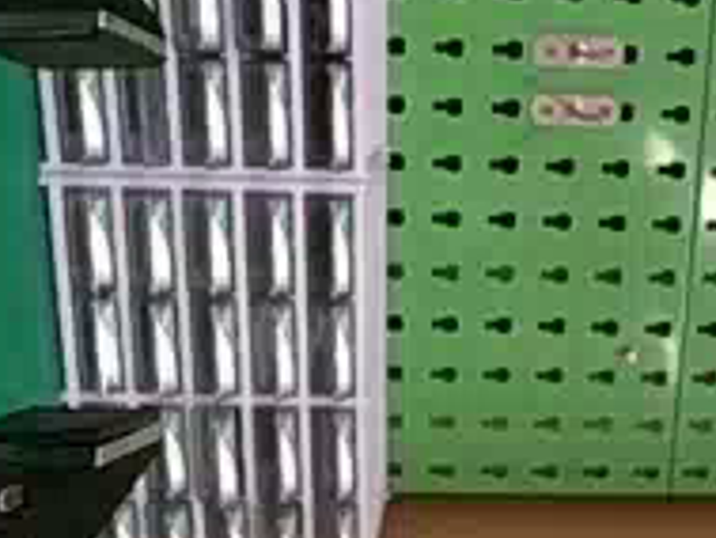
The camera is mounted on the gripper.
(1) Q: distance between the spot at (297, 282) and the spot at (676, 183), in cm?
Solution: The distance is about 38.6 cm.
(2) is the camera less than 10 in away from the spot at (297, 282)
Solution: No.
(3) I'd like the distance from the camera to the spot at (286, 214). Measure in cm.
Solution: About 64.6 cm from the camera.
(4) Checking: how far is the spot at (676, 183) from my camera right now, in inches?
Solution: About 30.2 in from the camera.
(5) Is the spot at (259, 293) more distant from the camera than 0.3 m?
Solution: Yes.
